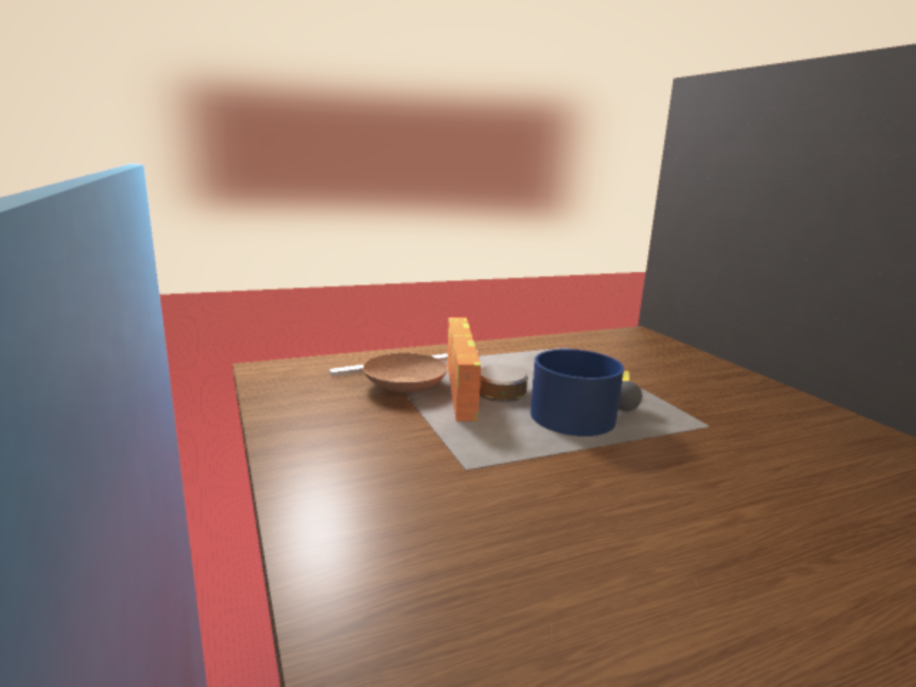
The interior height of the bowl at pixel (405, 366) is 3 centimetres.
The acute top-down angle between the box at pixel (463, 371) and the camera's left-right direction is 86 degrees.
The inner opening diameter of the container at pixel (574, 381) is 12 centimetres.
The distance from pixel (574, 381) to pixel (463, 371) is 16 centimetres.
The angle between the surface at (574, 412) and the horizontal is 89 degrees.
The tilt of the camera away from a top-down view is 72 degrees.
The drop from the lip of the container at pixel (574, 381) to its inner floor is 8 centimetres.
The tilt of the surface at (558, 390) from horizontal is 90 degrees.
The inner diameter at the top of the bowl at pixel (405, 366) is 14 centimetres.
